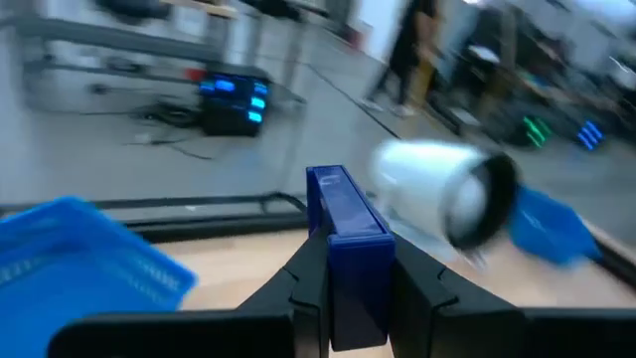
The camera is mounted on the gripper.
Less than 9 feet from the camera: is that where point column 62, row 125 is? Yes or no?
Yes.

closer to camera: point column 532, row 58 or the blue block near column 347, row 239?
The blue block near column 347, row 239.

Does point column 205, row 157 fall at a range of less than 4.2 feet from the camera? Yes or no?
No.

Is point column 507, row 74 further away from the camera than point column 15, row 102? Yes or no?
Yes.

